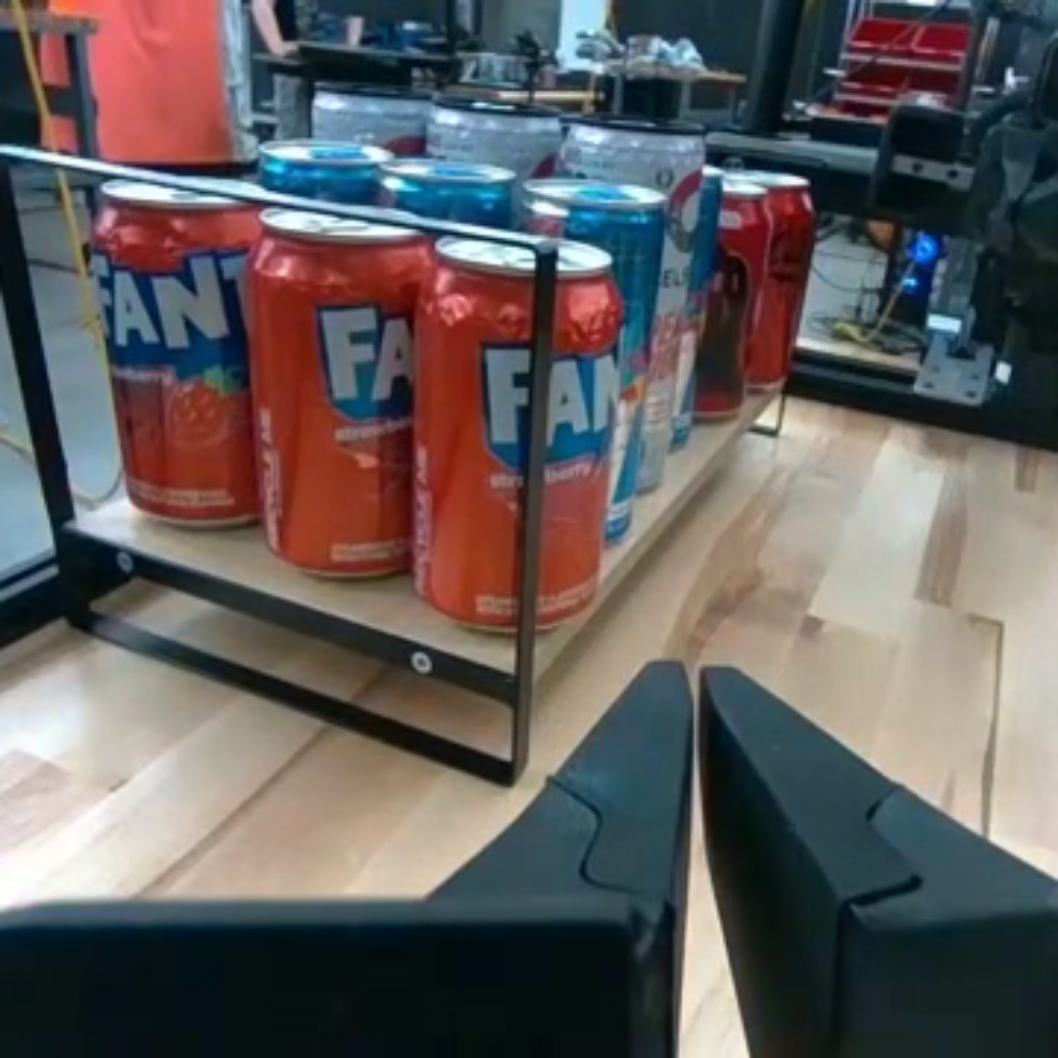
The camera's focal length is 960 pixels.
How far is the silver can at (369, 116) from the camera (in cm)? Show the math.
Physical size ≈ 4.8 cm
Opposite edges: (312, 107), (425, 126)
Apparent size = sqrt((425 - 312)^2 + (126 - 107)^2) = 115 px
Distance = focal length * physical size / apparent size = 960 * 4.8 / 115 = 40.1 cm
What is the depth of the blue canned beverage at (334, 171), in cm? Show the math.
Physical size ≈ 4.4 cm
Opposite edges: (264, 165), (378, 176)
Apparent size = sqrt((378 - 264)^2 + (176 - 165)^2) = 115 px
Distance = focal length * physical size / apparent size = 960 * 4.4 / 115 = 36.7 cm
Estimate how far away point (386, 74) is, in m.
4.115
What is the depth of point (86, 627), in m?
0.375
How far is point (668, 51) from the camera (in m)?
5.068
